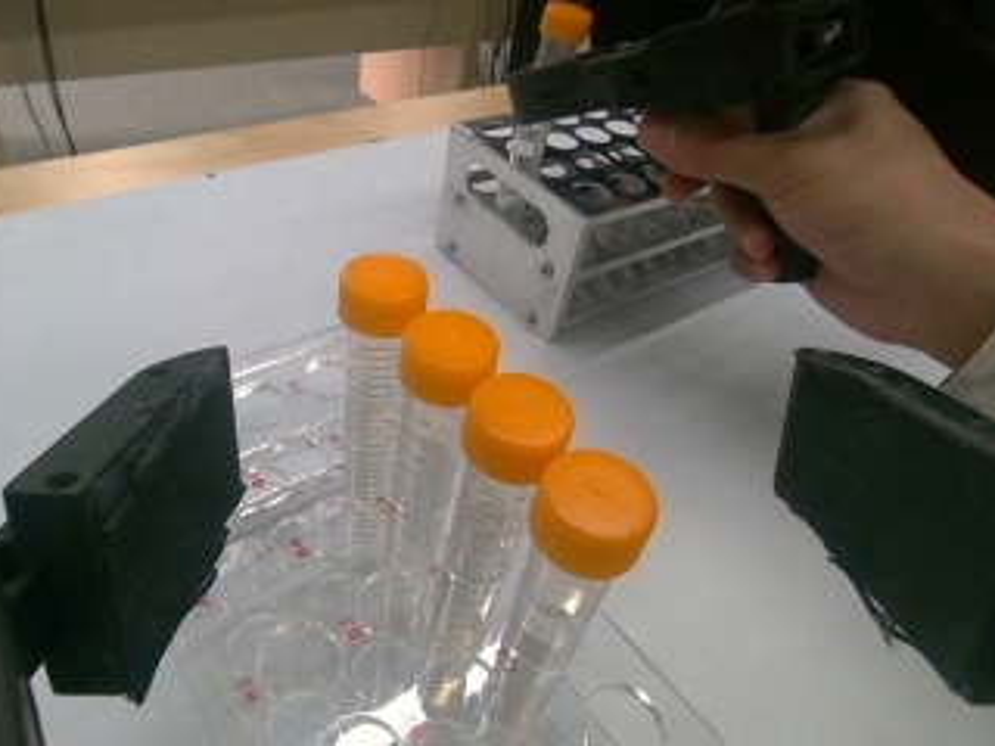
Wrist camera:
Question: What does the orange cap at (380, 281) measure across (inches)?
Answer: 0.8 inches

Question: distance the orange cap at (380, 281) and the orange-capped tube at (595, 498)
Report lengths in inches.
Answer: 2.8 inches

Question: How far from the camera would you say the orange-capped tube at (595, 498) is (inches)?
Answer: 4.5 inches

